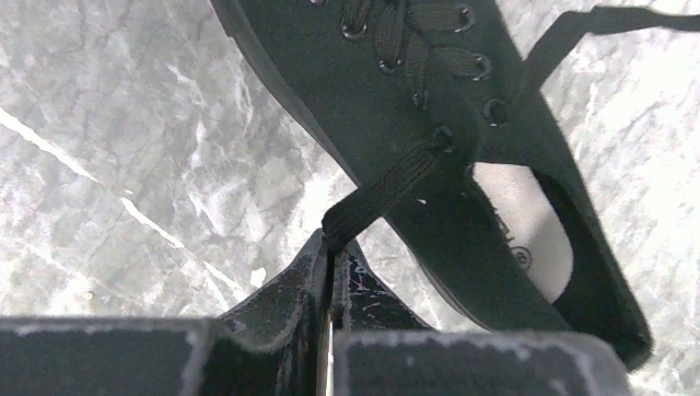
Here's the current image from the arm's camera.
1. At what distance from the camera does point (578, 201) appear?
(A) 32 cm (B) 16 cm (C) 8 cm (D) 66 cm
(B) 16 cm
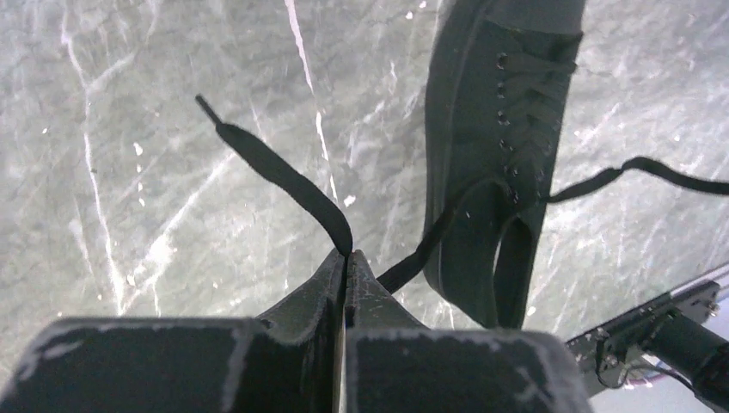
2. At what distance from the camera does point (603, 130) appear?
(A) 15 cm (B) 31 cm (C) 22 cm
(B) 31 cm
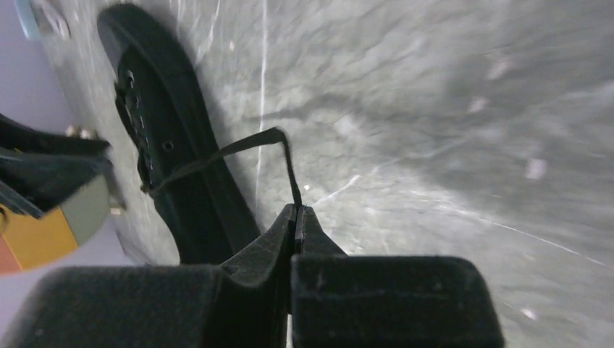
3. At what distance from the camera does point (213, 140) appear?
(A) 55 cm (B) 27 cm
(B) 27 cm
